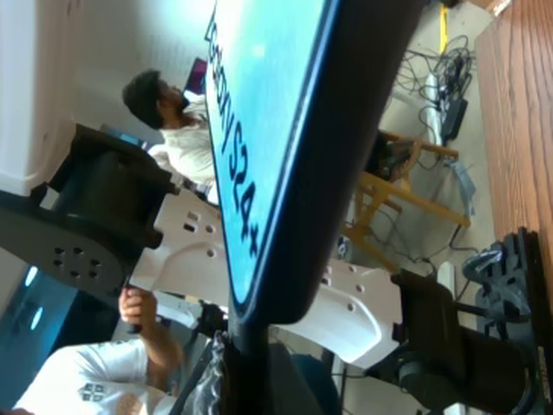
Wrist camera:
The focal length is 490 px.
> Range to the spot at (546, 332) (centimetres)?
44.2 centimetres
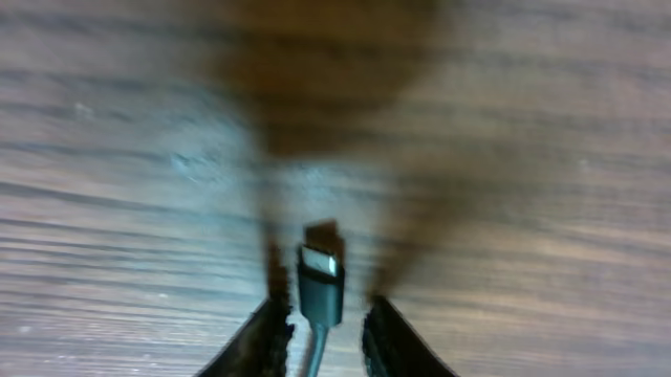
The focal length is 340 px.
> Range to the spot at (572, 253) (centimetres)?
8.9 centimetres
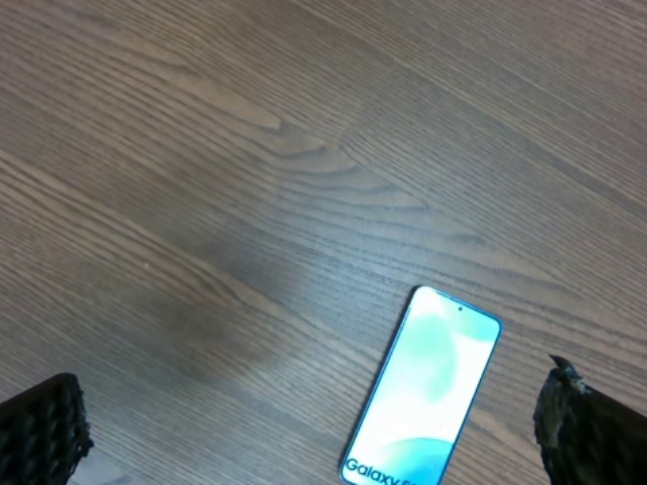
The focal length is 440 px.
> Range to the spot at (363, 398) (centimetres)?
33.6 centimetres
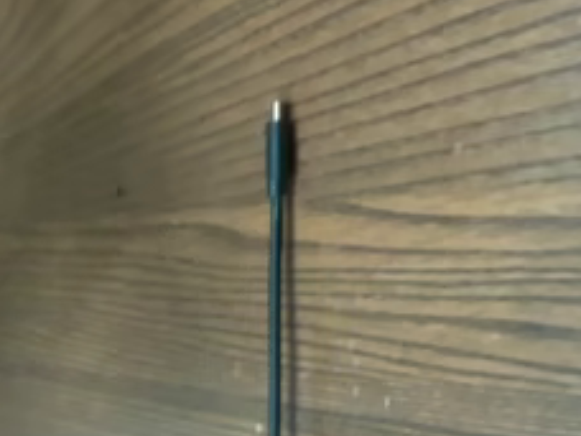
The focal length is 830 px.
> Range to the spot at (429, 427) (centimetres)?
26.3 centimetres
